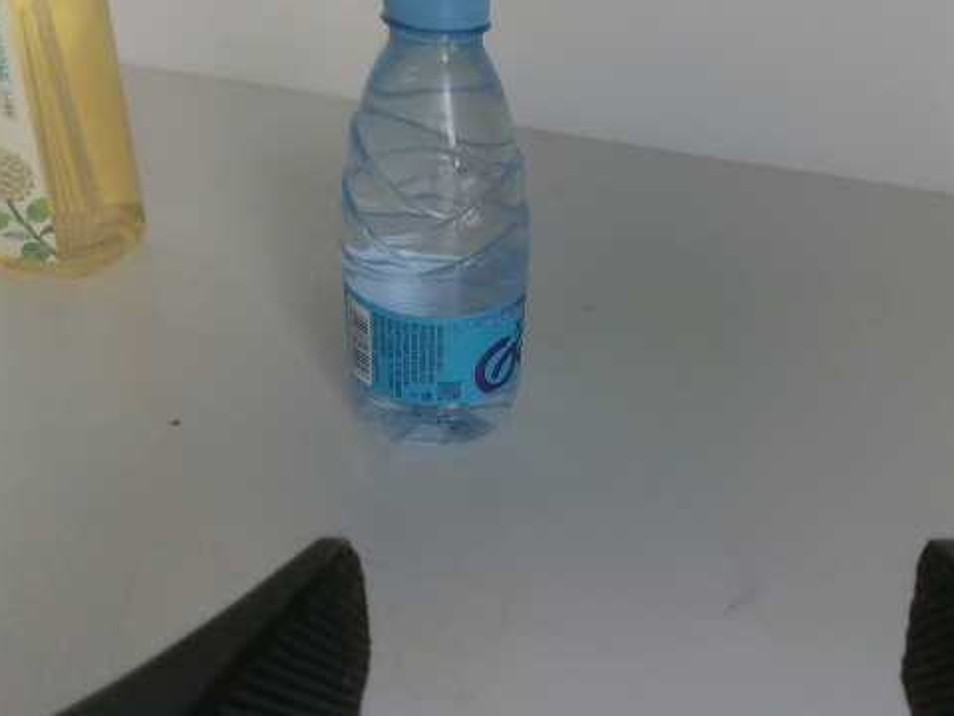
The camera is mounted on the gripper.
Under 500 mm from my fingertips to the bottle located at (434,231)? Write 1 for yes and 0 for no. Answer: 1
